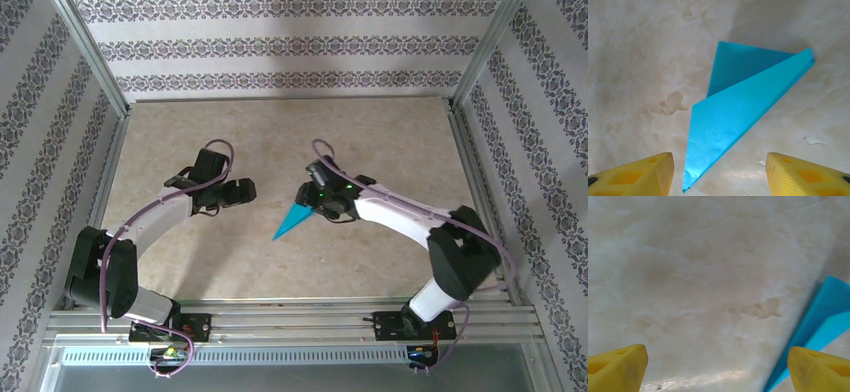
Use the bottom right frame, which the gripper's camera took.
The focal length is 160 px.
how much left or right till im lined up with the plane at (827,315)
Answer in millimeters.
147 mm right
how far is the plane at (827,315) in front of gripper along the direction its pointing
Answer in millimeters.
111 mm
